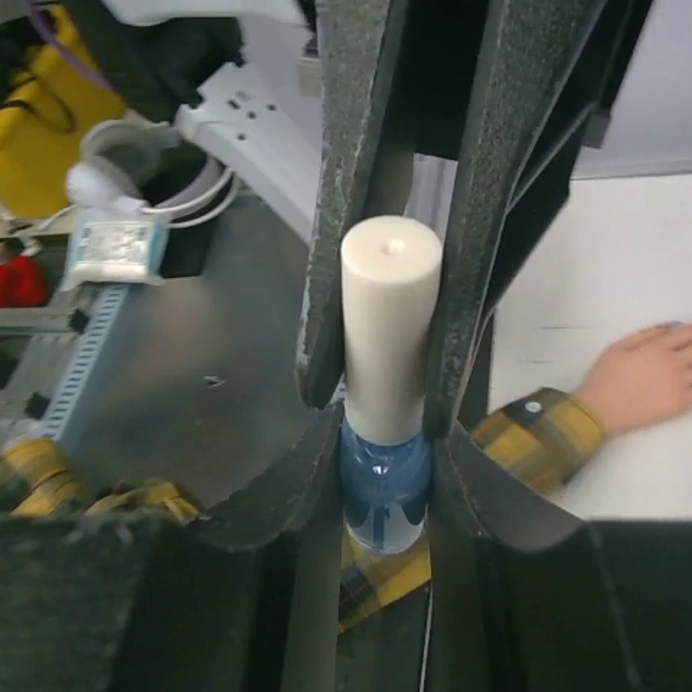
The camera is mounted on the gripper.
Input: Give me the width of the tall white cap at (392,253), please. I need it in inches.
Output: 0.5 in
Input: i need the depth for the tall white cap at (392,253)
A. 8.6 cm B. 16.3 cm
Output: A
